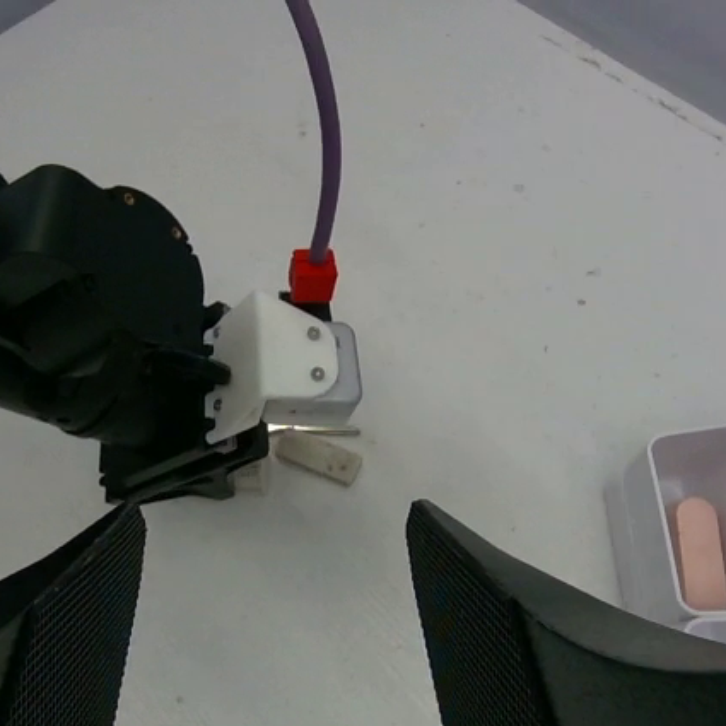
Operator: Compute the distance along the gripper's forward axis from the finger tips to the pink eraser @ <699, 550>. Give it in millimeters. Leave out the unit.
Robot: 86
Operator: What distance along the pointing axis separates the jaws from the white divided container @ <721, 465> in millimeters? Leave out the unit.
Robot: 123
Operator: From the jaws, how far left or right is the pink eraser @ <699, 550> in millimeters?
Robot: 216 to the right
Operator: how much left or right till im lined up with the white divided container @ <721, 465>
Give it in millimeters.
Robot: 232 to the right
